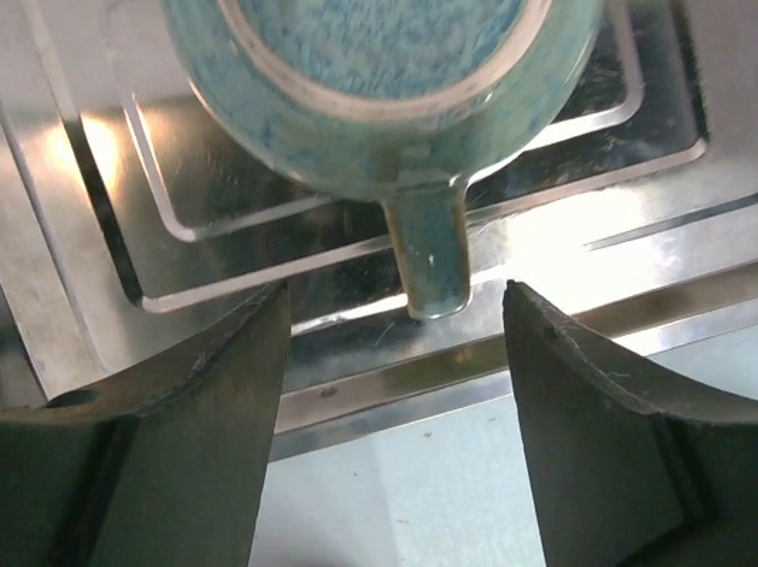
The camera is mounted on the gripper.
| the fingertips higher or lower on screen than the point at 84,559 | Higher. |
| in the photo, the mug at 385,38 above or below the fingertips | Above. |
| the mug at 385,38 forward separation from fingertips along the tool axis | 0.02m. |
